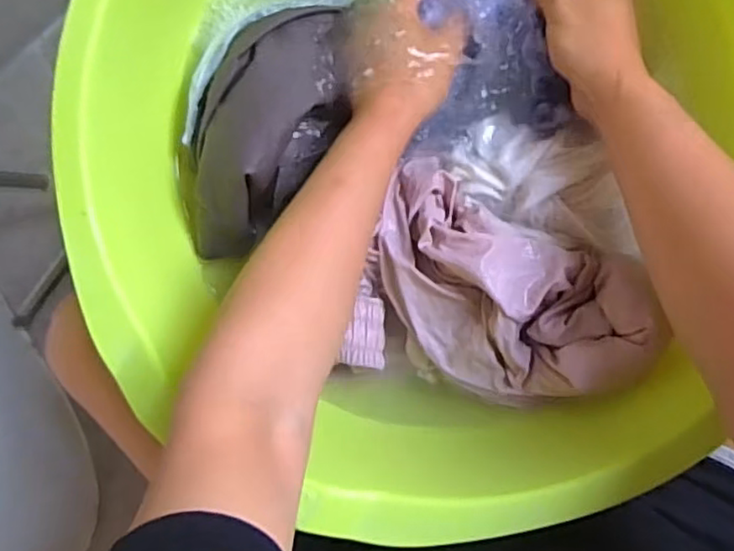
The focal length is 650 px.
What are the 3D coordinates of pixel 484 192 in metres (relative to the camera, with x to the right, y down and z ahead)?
(0.082, -0.057, 0.446)

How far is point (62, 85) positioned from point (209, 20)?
0.118m

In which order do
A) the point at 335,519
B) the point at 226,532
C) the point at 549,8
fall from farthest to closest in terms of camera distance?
1. the point at 549,8
2. the point at 335,519
3. the point at 226,532

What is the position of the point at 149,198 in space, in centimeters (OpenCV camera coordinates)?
(-14.6, -5.2, 43.3)

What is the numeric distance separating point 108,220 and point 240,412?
163 mm

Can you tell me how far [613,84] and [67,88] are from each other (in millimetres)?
322

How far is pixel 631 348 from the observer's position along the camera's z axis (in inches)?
15.13

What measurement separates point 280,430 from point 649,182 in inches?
9.33

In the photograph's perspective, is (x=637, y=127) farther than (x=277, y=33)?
No

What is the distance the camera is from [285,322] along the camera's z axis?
0.332m

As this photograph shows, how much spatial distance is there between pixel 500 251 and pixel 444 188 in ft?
0.217

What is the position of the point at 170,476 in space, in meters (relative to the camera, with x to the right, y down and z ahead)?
(-0.084, 0.086, 0.276)

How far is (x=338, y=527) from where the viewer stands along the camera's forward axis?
0.359 meters

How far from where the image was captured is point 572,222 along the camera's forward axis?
433 millimetres

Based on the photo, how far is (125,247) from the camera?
39.9 centimetres

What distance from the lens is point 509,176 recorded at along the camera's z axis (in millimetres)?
440

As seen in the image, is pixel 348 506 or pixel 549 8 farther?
pixel 549 8

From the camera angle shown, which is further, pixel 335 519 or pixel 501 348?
pixel 501 348

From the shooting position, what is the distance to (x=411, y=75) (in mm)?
408

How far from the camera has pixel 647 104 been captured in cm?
36.3

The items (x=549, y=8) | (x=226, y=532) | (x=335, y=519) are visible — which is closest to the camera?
(x=226, y=532)

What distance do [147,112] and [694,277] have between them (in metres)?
0.347

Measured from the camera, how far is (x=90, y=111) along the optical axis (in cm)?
38.6
